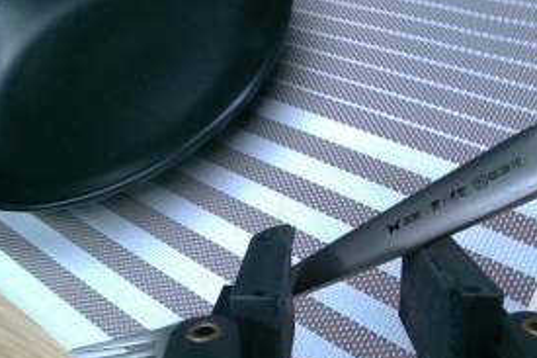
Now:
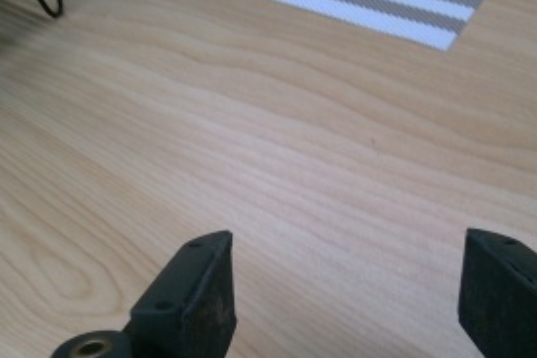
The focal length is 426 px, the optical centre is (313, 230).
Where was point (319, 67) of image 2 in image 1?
out of view
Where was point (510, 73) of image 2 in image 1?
out of view
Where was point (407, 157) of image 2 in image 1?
out of view
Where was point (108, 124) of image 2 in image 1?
out of view
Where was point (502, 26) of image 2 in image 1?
out of view
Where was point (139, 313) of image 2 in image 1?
on the gripper
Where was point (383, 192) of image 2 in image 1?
out of view
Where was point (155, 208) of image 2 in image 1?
out of view
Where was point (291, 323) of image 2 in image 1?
out of view
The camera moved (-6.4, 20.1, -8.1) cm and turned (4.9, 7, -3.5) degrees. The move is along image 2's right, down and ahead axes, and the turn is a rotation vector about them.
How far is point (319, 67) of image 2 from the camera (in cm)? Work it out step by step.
Same point in image 1: out of view, so can't triangulate
Depth by eye ≈ 19.2 cm
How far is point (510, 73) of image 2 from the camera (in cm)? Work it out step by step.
Same point in image 1: out of view, so can't triangulate
Depth by eye ≈ 18.1 cm
